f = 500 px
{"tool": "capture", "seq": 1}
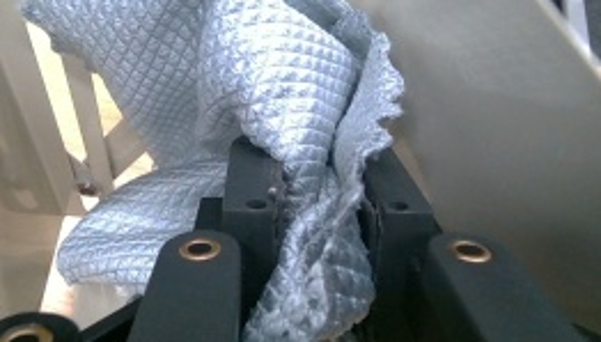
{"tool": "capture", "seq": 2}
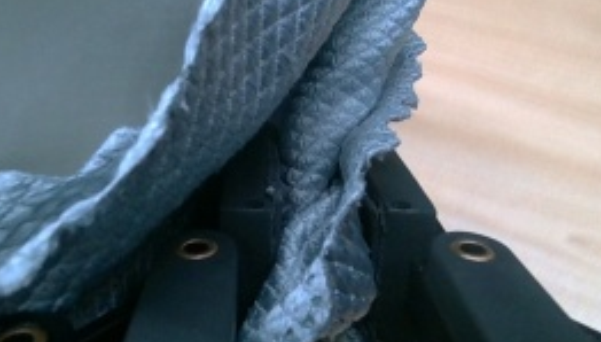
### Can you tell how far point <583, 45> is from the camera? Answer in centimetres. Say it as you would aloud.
twenty-seven centimetres

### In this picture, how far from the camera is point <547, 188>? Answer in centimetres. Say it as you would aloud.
twenty-two centimetres

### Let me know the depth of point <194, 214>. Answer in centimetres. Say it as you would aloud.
nine centimetres

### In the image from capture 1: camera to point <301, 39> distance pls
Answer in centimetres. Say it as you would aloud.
ten centimetres

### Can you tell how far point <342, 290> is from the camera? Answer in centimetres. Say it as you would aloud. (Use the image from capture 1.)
eight centimetres

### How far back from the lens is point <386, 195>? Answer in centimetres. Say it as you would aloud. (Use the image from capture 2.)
eight centimetres

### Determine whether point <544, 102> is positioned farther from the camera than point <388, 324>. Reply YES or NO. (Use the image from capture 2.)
YES

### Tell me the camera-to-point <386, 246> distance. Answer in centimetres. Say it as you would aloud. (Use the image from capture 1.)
eight centimetres

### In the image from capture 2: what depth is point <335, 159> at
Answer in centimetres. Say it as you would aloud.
ten centimetres

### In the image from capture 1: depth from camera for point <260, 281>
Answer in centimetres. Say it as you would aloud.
eight centimetres

